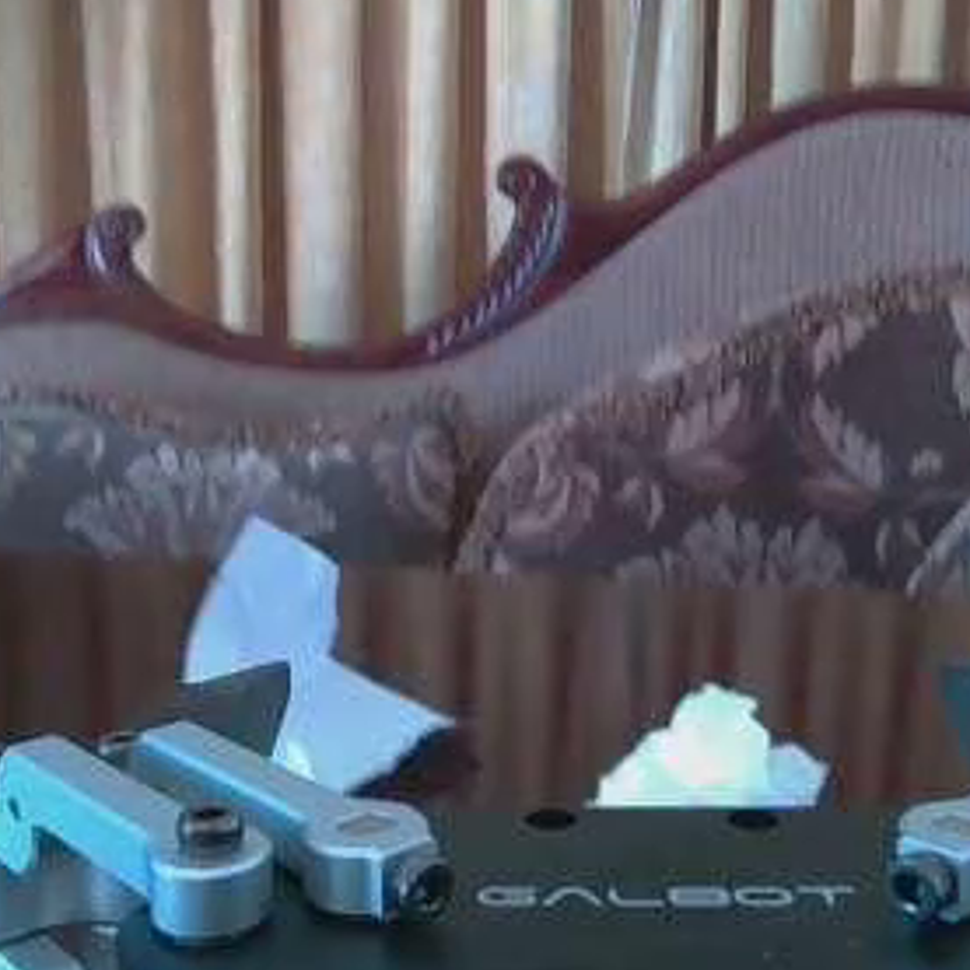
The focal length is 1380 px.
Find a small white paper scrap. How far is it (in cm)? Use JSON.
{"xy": [274, 593], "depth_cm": 52.3}
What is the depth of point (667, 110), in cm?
232.1
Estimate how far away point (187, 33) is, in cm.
237.0
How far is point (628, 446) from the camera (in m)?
1.594
